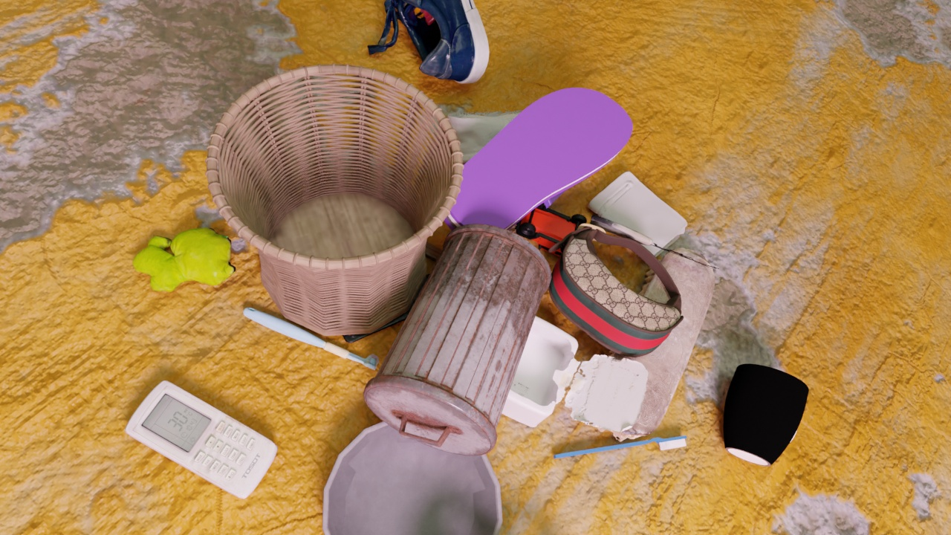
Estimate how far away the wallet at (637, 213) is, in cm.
91.0
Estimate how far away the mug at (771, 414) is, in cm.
81.1
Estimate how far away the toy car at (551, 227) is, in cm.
85.7
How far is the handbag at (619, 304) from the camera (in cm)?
79.1
